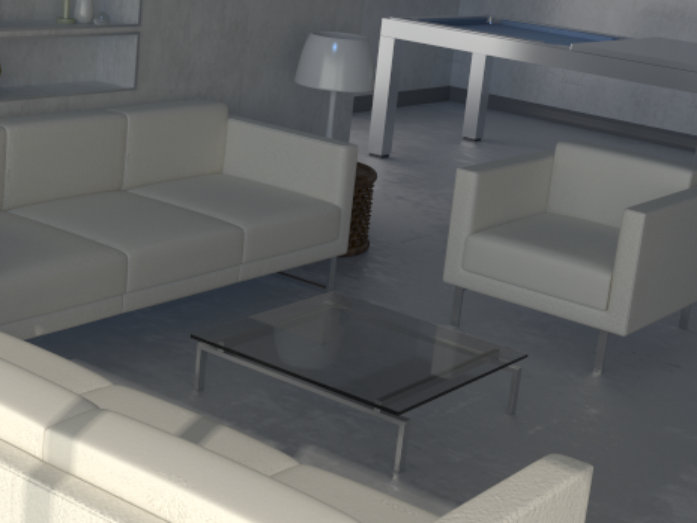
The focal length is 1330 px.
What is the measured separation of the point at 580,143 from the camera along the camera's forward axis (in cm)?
527

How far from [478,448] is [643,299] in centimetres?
104

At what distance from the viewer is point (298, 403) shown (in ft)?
13.5

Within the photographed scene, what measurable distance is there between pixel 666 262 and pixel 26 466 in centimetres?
305

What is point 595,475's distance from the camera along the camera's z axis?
3.84 m

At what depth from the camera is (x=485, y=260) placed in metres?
4.85

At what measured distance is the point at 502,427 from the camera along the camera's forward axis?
13.5 feet

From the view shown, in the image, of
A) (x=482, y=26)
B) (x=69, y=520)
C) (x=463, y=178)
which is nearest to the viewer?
(x=69, y=520)

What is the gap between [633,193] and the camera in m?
5.11

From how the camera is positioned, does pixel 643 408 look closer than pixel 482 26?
Yes

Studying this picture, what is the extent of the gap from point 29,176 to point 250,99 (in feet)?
4.82

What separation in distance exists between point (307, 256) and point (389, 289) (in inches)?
19.4

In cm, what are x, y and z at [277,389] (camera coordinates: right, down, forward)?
(-23, 40, 421)

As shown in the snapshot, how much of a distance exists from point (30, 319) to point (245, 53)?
2.13 meters

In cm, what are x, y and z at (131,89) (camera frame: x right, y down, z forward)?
(-86, -68, 522)

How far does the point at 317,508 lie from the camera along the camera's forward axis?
6.60 feet

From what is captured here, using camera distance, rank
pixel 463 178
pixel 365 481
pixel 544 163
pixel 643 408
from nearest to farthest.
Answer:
pixel 365 481, pixel 643 408, pixel 463 178, pixel 544 163

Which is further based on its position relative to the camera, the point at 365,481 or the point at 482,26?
the point at 482,26

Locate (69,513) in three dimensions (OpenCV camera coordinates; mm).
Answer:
(-437, 394, 2097)

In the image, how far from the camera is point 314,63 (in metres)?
5.57

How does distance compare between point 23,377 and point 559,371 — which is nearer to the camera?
point 23,377

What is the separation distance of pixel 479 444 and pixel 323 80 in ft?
6.92

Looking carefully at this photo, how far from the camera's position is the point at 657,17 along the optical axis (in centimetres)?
924
